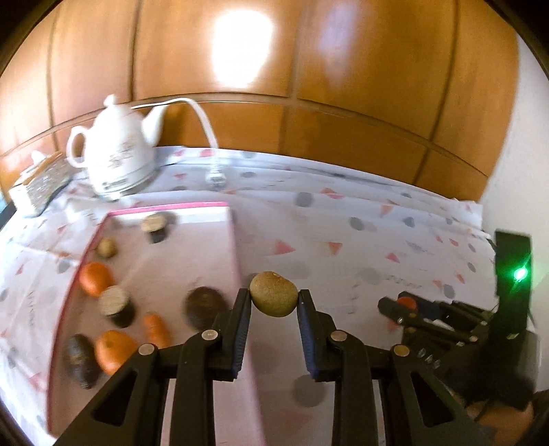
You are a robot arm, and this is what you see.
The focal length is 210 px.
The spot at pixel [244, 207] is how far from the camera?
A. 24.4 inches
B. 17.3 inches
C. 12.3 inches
C
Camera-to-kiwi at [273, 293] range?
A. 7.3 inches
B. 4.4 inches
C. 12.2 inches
B
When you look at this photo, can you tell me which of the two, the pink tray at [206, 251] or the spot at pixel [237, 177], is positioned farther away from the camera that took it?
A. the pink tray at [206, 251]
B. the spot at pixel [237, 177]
B
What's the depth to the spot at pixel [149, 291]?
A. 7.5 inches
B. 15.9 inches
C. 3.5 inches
A
